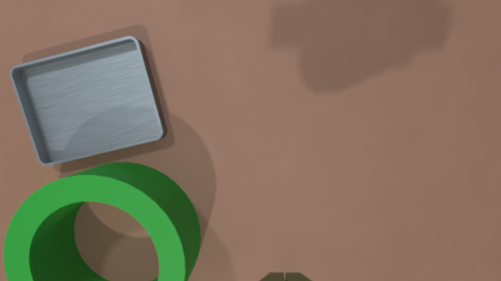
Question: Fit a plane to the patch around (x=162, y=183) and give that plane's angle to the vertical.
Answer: approximately 0 deg

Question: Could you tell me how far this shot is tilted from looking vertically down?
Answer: approximately 6 deg

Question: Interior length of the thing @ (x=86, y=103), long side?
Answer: approximately 83 mm

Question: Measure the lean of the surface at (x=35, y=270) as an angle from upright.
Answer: approximately 0 deg

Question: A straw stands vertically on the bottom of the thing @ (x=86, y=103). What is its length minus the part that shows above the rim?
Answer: approximately 9 mm

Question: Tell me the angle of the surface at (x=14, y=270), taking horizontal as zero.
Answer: approximately 0 deg

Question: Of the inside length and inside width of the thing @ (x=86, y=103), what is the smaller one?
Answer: approximately 63 mm

